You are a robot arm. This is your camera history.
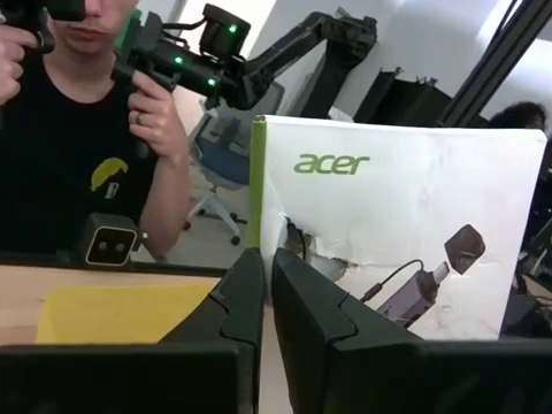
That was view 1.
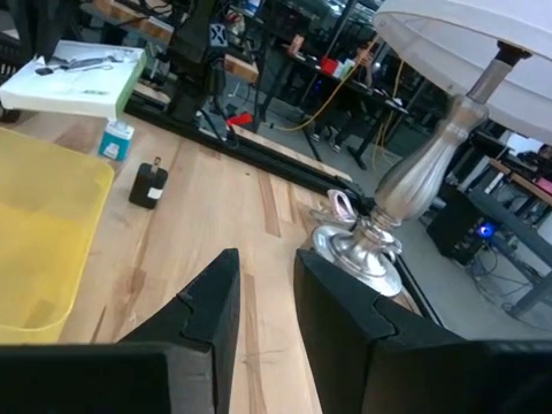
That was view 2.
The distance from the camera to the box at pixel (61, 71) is 279 millimeters.
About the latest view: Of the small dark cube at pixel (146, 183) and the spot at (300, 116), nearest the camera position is the small dark cube at pixel (146, 183).
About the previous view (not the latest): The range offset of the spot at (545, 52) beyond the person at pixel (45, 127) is 3042 millimeters.
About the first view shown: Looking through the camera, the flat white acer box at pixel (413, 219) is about 128 millimeters away.
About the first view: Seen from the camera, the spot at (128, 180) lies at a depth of 525 millimeters.
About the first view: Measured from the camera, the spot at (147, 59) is 406 millimeters away.
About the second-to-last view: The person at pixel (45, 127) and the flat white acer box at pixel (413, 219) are 473 millimeters apart.
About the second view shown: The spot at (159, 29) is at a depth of 1457 millimeters.
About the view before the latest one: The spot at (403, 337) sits 63 millimeters from the camera.
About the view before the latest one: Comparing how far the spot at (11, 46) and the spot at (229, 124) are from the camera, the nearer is the spot at (11, 46).
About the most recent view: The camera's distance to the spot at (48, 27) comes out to 281 millimeters.
